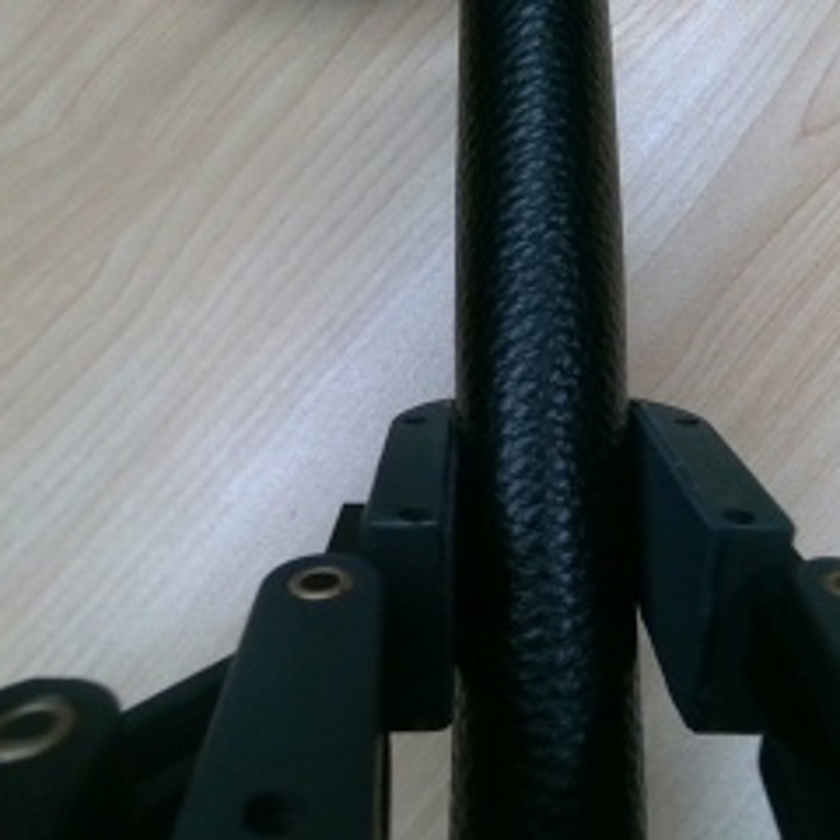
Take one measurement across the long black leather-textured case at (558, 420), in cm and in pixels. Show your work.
Physical size ≈ 2.2 cm
Edge pixels: (460, 420), (624, 420)
Size in the image = 624 - 460 = 164 px
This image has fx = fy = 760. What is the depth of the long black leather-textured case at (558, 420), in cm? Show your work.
Distance = focal length × physical size / size in the image = 760 × 2.2 / 164 = 10.2 cm
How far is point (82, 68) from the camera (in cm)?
23.3
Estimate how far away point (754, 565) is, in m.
0.076
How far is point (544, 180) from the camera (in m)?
0.108
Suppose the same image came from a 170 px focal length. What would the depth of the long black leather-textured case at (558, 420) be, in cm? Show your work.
Distance = focal length × physical size / size in the image = 170 × 2.2 / 164 = 2.3 cm
